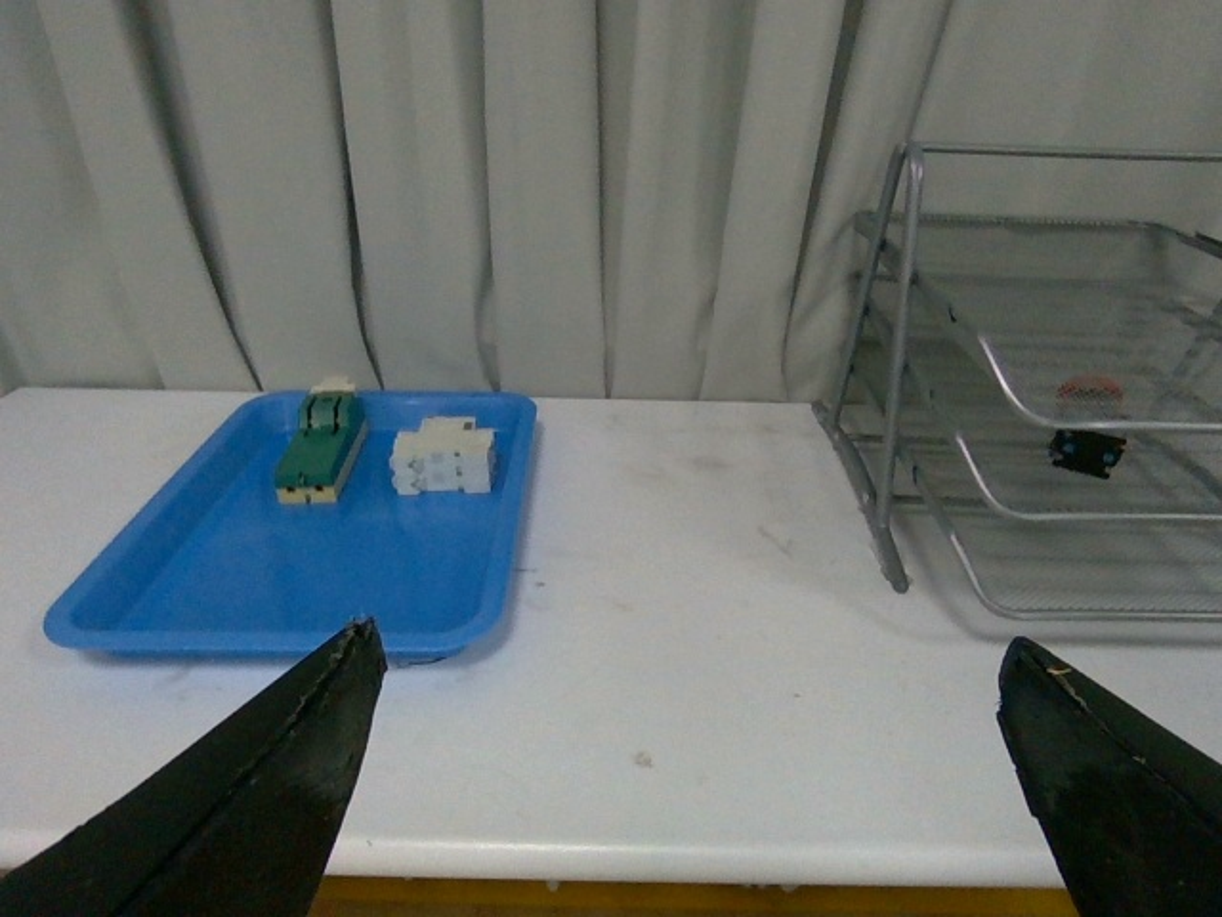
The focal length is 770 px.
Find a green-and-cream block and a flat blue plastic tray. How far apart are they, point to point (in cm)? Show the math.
Green-and-cream block: at (321, 446), depth ≈ 61.4 cm
Flat blue plastic tray: at (210, 575), depth ≈ 52.6 cm
Gap in the image plane ≈ 10.3 cm
Depth gap = 61.4 - 52.6 = 8.8 cm
Total distance = √(gap in the image plane² + depth gap²) = √(10.3² + 8.8²) = 13.5 cm
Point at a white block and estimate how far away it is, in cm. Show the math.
Position in the image: (443, 459)
Edge pixels: (392, 456), (493, 456)
Apparent size = 493 - 392 = 101 px
Physical size ≈ 7.8 cm
Distance from the camera = focal length × physical size / apparent size = 770 × 7.8 / 101 = 59.5 cm
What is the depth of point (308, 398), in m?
0.650
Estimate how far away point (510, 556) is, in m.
0.502
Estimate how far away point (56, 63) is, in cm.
58.7
